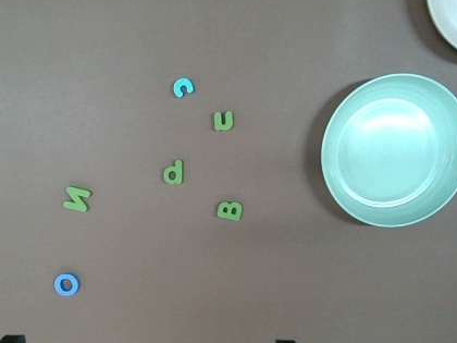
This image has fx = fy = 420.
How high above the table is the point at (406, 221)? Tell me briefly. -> Its height is 20 millimeters.
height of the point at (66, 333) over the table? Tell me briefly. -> Its height is 0 millimeters.
